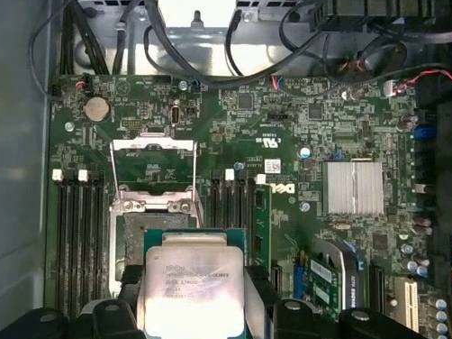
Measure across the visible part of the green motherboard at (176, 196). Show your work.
True span ≈ 30.1 cm
Edges: (47, 189), (415, 209)
Apparent span = √((415 - 47)² + (209 - 189)²) = 369 px
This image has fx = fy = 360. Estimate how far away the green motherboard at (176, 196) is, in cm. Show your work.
Distance from the camera = focal length · true span / apparent span = 360 · 30.1 / 369 = 29.4 cm
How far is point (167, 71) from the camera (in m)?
0.305
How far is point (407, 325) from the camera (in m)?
0.273
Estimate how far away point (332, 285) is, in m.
0.224
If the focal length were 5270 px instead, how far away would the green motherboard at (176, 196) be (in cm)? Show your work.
Distance from the camera = focal length · true span / apparent span = 5270 · 30.1 / 369 = 429.9 cm
